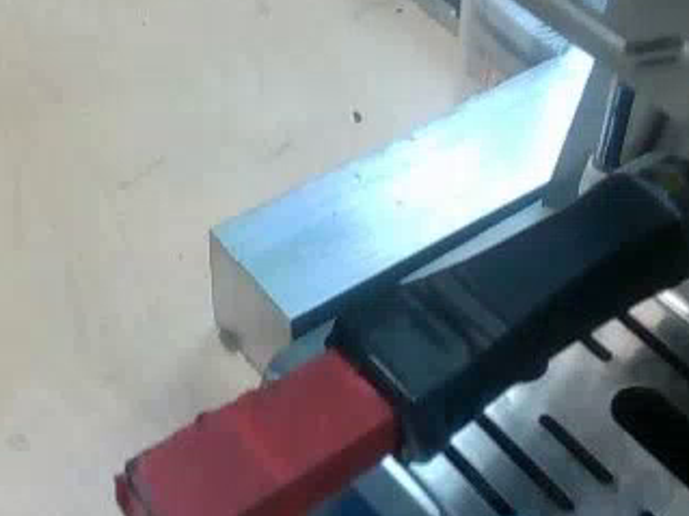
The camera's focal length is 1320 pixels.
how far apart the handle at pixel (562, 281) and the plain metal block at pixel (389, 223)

202 mm.

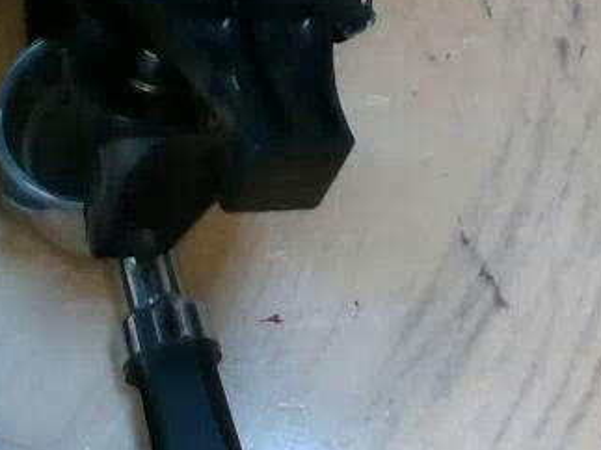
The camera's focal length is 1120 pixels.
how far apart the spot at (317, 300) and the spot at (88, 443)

73 mm.

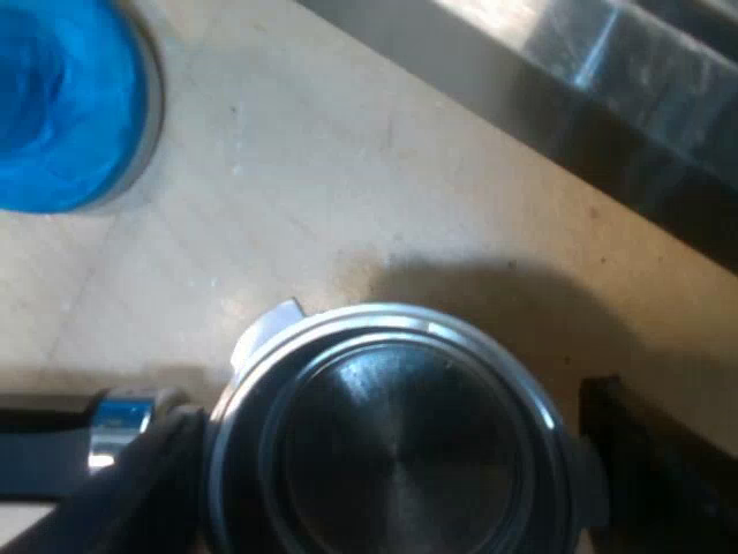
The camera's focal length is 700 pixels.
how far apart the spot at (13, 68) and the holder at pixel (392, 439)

92 mm.

